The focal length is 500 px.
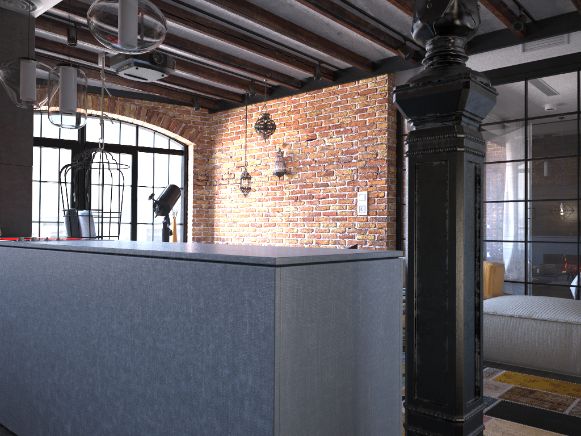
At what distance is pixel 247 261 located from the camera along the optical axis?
1.24m

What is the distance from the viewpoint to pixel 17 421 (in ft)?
7.08

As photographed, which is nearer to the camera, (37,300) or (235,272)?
(235,272)

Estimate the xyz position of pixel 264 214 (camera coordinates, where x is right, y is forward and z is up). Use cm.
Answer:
(-34, 653, 8)

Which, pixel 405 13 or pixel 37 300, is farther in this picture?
pixel 405 13

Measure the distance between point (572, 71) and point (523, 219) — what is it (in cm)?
135

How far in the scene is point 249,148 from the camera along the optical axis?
675cm

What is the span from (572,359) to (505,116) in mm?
2459

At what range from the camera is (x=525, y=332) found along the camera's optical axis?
3334 millimetres

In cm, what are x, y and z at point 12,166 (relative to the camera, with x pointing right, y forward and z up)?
(-193, 349, 38)

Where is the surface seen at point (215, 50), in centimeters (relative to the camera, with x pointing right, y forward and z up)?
(-76, 510, 173)

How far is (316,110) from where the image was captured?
6.00 metres

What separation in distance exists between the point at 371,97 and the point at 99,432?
4.58 meters

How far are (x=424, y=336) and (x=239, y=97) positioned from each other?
234 inches

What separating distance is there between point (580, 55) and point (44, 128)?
42757mm

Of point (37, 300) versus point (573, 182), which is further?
point (573, 182)

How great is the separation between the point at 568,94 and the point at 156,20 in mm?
3691

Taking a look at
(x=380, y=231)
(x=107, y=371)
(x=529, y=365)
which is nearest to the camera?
(x=107, y=371)

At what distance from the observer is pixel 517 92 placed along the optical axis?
468cm

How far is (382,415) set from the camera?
1530 mm

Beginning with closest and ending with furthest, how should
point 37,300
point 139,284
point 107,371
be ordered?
point 139,284 → point 107,371 → point 37,300

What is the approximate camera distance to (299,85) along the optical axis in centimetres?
609

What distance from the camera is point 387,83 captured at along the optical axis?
5.36 meters
